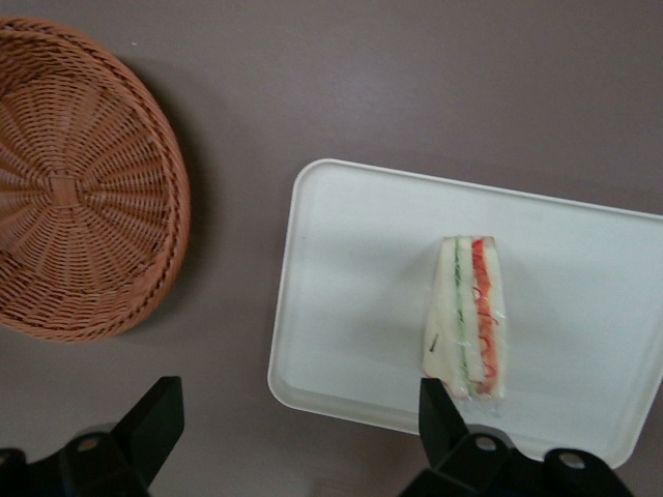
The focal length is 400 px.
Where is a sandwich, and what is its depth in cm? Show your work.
Position in the image: (468, 315)
Edges: (463, 399), (469, 237)
Apparent size = √((469 − 463)² + (399 − 237)²) = 162 px
Real size ≈ 14.6 cm
Distance from the camera = focal length × real size / apparent size = 400 × 14.6 / 162 = 36.0 cm
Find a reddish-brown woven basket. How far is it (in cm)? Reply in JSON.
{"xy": [71, 206], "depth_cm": 40.4}
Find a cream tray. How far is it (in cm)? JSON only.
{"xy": [353, 280], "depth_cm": 40.3}
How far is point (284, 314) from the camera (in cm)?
41.9
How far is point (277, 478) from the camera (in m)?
0.47
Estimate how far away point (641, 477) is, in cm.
41.2
